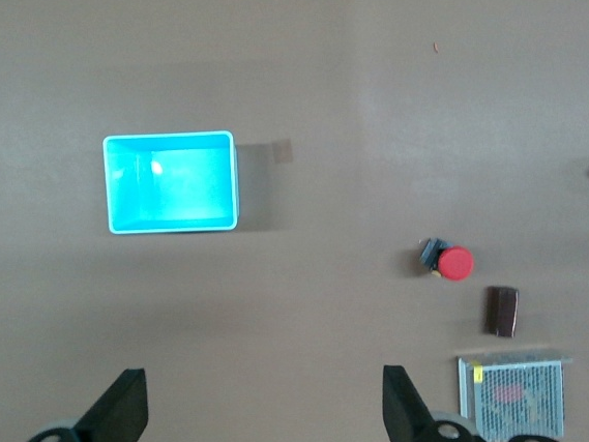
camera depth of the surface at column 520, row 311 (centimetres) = 52
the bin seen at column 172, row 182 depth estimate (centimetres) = 51
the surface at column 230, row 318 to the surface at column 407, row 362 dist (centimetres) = 24
